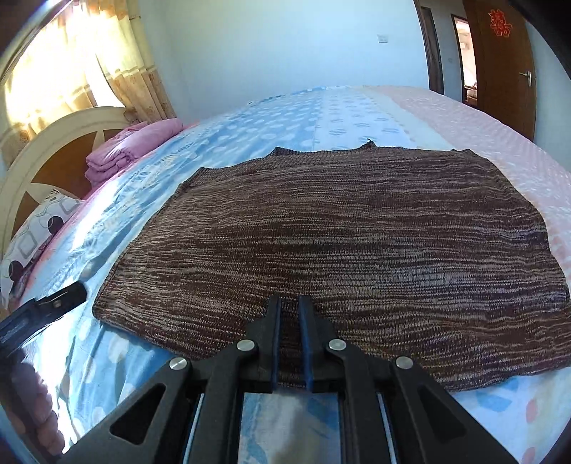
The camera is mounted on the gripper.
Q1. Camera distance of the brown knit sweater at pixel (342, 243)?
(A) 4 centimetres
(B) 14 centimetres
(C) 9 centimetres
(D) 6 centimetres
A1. B

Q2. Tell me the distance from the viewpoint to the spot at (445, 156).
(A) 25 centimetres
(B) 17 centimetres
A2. B

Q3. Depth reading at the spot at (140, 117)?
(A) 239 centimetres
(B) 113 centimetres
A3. B

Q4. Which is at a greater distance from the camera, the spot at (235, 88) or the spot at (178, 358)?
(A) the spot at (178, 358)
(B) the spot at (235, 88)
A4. B

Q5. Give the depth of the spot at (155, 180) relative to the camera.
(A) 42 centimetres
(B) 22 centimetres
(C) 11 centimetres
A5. A

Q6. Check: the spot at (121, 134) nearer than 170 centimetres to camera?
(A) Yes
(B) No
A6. A

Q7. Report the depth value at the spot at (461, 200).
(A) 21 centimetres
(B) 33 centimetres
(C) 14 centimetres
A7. C

